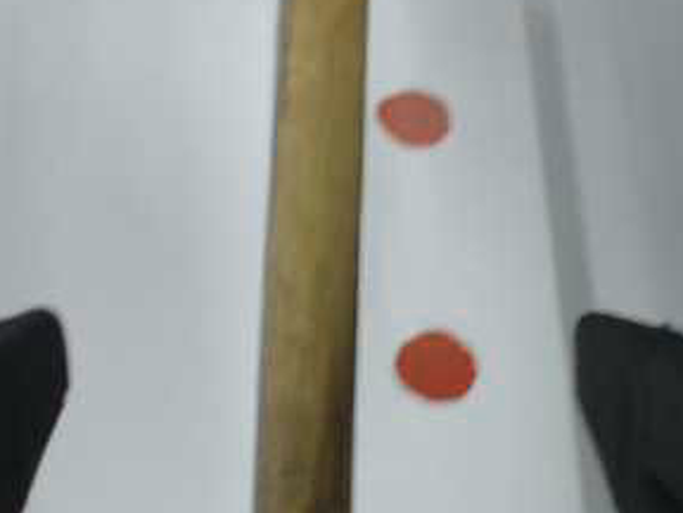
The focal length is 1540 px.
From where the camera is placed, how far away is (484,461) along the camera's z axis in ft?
1.046

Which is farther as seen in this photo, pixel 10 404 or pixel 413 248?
pixel 413 248

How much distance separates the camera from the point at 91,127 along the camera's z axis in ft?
1.215

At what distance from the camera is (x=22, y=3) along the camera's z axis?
386 mm

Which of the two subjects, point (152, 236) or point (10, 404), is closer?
point (10, 404)

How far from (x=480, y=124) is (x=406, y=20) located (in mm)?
34

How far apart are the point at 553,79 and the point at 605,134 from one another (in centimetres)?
2.0

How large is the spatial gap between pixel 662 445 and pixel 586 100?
0.269 metres

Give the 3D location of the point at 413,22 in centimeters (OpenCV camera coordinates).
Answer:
(1.8, -5.7, 37.3)

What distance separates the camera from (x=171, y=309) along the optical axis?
1.148 feet

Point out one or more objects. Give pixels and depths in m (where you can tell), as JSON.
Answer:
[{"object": "raised white strip", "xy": [484, 255], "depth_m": 0.343}, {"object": "handle", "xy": [318, 255]}]

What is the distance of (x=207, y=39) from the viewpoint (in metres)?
0.386

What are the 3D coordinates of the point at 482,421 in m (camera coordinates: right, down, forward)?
(0.030, 0.035, 0.323)

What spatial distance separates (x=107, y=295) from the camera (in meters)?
0.350

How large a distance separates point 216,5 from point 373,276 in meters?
0.094

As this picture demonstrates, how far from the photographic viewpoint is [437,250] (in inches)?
13.50

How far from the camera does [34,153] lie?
366mm
